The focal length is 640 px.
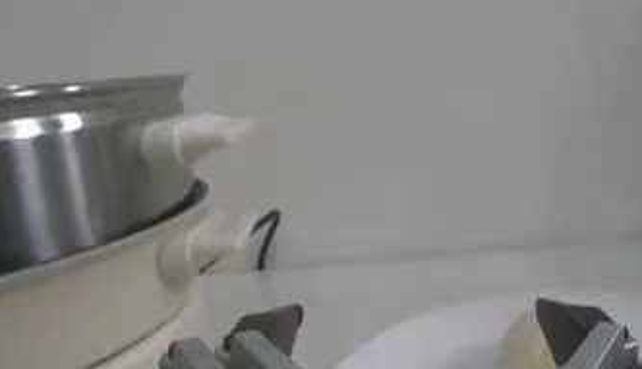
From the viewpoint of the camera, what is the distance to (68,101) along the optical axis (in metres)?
0.30

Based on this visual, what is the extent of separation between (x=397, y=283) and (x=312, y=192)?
13.8 centimetres

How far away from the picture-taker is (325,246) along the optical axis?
72.0 centimetres

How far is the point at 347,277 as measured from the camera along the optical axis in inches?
26.82

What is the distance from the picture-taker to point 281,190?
2.323 feet

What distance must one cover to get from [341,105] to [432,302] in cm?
23.3

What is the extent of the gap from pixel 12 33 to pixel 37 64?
0.127 ft

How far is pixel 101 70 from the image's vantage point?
69.8 cm

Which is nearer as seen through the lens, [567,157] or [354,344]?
[354,344]

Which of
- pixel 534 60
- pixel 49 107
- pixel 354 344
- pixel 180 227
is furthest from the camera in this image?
pixel 534 60

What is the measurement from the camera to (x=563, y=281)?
60.1cm

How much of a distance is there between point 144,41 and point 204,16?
0.07 meters

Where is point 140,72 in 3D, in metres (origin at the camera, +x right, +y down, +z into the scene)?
(-0.186, -0.117, 0.695)

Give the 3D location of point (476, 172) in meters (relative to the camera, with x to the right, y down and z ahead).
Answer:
(0.173, -0.013, 0.693)

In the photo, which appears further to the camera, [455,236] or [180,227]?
[455,236]

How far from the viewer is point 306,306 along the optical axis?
0.61m

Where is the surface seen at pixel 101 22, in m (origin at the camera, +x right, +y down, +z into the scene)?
(-0.224, -0.168, 0.690)

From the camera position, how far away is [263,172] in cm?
70.6

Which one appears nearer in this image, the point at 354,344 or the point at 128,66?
the point at 354,344

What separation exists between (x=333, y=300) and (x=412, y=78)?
0.815 feet

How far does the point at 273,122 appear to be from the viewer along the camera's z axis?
69.5 centimetres

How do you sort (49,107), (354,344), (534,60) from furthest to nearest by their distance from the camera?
(534,60)
(354,344)
(49,107)

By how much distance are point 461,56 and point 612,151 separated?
8.03 inches
